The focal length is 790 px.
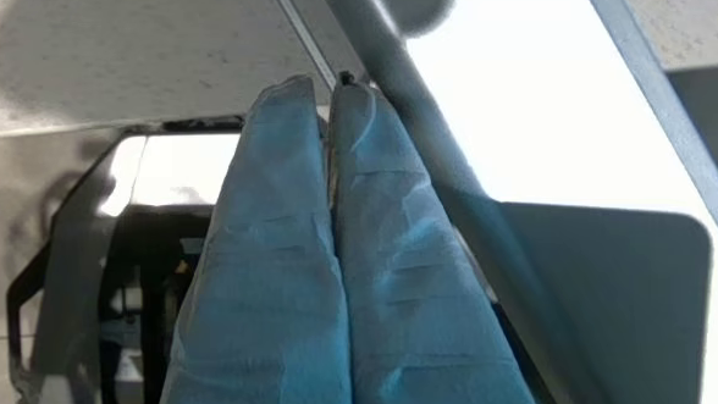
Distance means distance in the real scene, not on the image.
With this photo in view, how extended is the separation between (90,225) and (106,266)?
61 mm

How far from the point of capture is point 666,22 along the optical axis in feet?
1.290

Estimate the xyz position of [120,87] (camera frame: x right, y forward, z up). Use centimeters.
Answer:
(-12.2, 38.6, 5.8)

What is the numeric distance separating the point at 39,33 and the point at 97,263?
0.714 meters

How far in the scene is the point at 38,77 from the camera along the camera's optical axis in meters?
0.384

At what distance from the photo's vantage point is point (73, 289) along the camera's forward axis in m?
1.055

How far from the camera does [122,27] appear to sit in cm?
38.2

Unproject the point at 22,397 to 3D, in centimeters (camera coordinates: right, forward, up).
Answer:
(-48.4, 109.4, -28.2)

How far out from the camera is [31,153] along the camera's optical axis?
1304 millimetres

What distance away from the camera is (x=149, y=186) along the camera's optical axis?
1.026 metres

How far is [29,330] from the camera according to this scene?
3.531ft

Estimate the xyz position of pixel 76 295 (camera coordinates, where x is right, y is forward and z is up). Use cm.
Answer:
(-39.1, 105.5, -13.1)

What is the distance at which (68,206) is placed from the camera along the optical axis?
105.1cm

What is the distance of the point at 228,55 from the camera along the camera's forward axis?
0.385 metres

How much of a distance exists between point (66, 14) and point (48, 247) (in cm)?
77.6
